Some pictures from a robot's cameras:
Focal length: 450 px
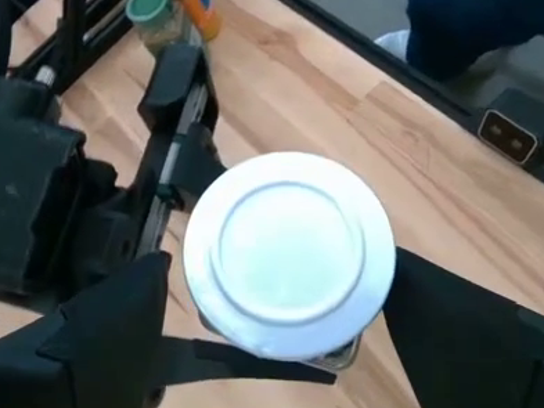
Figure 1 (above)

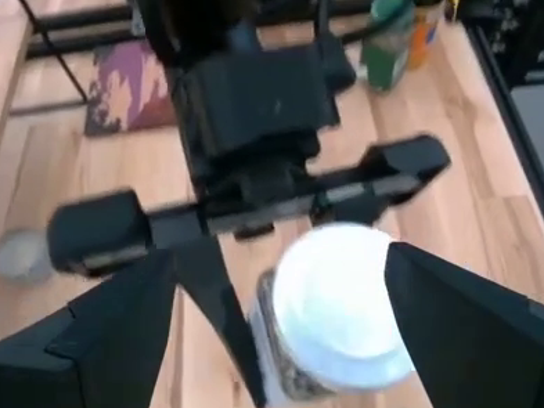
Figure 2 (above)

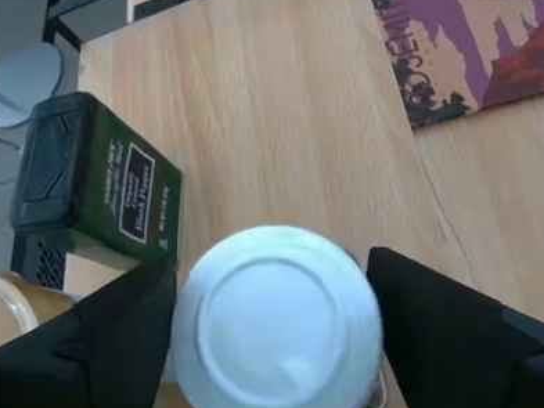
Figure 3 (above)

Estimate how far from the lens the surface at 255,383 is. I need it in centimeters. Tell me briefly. 8.8 cm.
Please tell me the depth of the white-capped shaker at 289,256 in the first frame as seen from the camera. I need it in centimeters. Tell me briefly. Approximately 9.2 cm.
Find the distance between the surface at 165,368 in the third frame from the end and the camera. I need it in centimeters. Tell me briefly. Roughly 15.4 cm.
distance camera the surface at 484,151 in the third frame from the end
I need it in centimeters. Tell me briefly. Estimated at 38.9 cm.
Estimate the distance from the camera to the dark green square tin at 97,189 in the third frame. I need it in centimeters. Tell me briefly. Somewhere near 16.9 cm.
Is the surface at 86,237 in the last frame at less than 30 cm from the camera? Yes.
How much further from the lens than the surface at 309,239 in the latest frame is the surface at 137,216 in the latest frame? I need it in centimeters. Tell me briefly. About 9.9 cm further away.
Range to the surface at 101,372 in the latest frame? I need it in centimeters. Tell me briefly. Depth: 6.2 cm.
